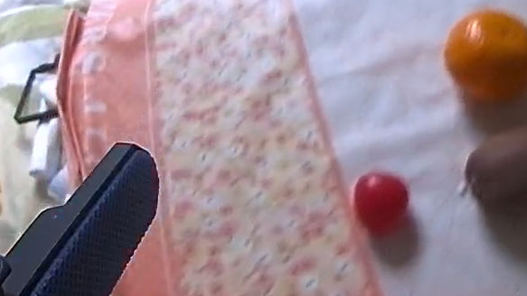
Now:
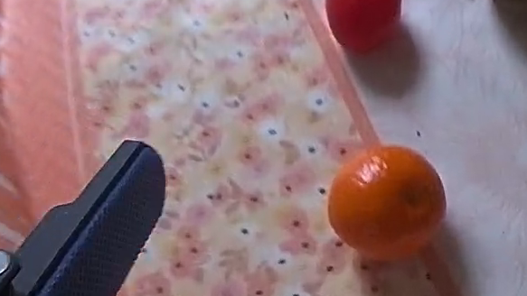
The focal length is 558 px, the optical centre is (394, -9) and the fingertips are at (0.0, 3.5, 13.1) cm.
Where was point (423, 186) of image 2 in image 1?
out of view
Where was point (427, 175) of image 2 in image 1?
out of view
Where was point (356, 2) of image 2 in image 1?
[374, 202]
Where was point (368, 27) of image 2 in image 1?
[382, 221]
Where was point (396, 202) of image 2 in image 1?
out of view
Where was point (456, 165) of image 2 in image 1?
out of view
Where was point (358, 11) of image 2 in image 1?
[375, 209]
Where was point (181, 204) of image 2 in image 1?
out of view
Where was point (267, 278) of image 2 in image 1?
out of view
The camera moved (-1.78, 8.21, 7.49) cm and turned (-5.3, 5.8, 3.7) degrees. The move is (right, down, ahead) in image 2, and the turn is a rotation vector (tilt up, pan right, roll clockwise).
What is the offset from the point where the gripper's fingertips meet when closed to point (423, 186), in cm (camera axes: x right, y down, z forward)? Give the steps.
In image 1: out of view, so can't triangulate
Depth by eye: about 15.8 cm
Right of the camera: about 0.9 cm
Down from the camera: about 5.8 cm
From the fingertips = (right, down, depth) - fingertips = (0.9, 5.8, 15.8) - (0.0, 3.5, 13.1) = (0.9, 2.3, 2.7) cm
Between the fingers? no
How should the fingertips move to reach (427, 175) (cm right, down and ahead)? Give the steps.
In image 1: out of view, so can't triangulate
Depth by eye: about 16.1 cm
Right of the camera: about 1.0 cm
Down from the camera: about 5.6 cm
From the fingertips = (right, down, depth) - fingertips = (1.0, 5.6, 16.1) - (0.0, 3.5, 13.1) = (1.0, 2.1, 3.0) cm
Between the fingers? no
